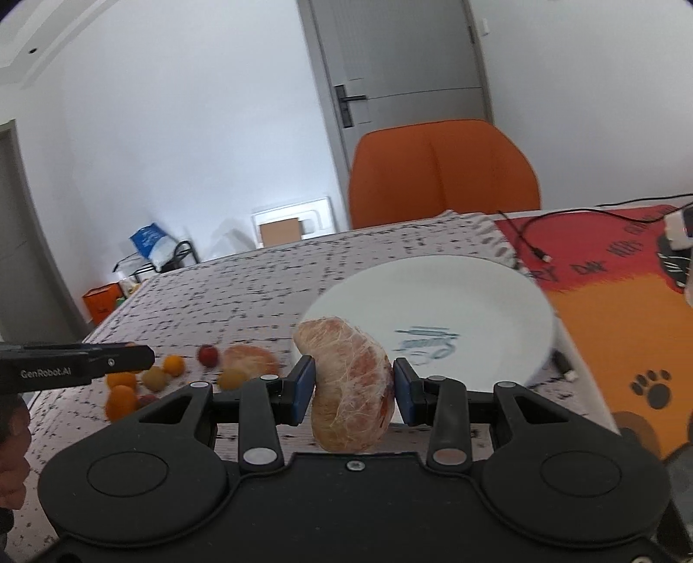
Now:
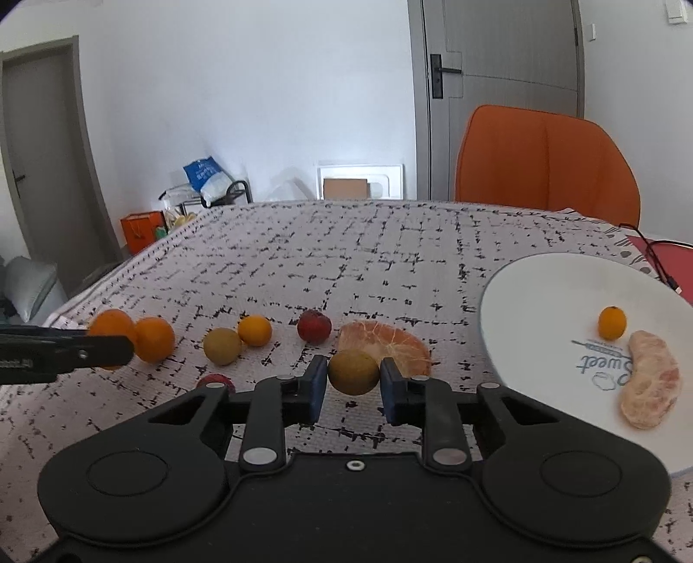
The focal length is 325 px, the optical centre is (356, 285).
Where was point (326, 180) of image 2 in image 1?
[261, 226]
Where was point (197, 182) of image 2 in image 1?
[145, 250]
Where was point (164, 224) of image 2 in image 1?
[122, 294]
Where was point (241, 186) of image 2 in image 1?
[185, 247]
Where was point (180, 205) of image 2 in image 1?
[134, 273]
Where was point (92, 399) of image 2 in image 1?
[79, 431]
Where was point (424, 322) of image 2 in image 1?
[284, 338]
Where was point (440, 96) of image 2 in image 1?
[350, 125]
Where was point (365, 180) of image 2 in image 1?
[296, 219]
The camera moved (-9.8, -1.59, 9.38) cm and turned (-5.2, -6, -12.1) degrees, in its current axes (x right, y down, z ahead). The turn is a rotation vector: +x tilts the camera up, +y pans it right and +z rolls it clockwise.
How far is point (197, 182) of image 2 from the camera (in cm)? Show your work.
Match in image 1: (145, 250)
Lens distortion: too large to triangulate
Depth ≈ 170.2 cm
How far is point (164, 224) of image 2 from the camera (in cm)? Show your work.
Match in image 1: (122, 294)
Lens distortion: too large to triangulate
Depth ≈ 197.1 cm
